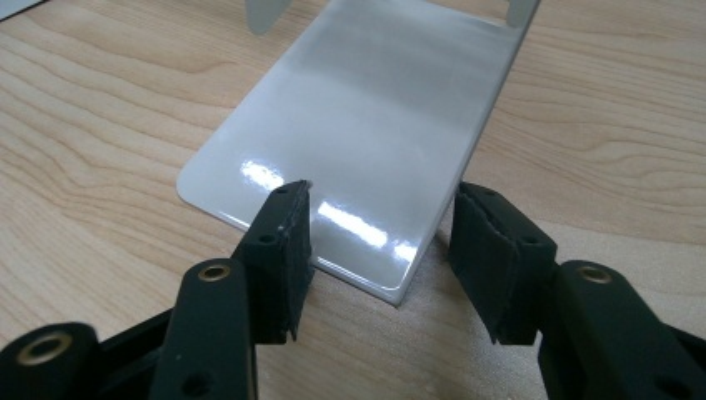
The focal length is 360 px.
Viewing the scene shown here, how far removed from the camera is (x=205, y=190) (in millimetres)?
122

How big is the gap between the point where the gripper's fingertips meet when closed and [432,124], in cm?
4.6

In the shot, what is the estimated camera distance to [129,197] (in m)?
0.122

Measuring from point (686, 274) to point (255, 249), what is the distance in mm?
122

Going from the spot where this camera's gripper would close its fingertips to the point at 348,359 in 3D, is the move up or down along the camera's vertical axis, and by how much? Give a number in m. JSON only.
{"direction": "down", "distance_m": 0.036}

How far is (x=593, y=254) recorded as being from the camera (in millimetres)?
109

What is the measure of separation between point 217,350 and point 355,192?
78 millimetres

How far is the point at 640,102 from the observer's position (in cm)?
14.0

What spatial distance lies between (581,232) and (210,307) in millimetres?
110

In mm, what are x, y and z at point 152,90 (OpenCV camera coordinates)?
(-82, -45, 147)

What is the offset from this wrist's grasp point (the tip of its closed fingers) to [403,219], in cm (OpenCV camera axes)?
(0.7, 0.0, 0.3)

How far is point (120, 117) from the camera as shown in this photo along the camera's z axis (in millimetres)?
140

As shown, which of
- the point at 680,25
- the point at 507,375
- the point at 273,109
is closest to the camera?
the point at 507,375

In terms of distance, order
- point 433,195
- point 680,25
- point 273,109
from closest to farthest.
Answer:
point 433,195
point 273,109
point 680,25

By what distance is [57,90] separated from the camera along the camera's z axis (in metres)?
0.149

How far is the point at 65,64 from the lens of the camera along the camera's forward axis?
157 mm

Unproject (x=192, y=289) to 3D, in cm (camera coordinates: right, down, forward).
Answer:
(-2.7, 1.5, 6.1)

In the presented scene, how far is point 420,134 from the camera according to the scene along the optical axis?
13.2 cm

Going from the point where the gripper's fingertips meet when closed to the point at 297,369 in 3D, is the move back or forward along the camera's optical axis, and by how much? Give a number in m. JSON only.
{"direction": "back", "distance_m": 0.018}

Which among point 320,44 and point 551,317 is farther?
point 320,44

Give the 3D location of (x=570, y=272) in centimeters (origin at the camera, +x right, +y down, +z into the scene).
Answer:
(3.9, 1.3, 6.5)

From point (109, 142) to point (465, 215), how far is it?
129mm

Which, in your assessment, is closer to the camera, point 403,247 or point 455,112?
point 403,247

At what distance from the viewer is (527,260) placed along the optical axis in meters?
0.068

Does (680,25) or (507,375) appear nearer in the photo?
(507,375)

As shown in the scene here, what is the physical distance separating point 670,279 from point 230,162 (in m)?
0.142

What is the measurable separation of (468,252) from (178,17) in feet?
0.564
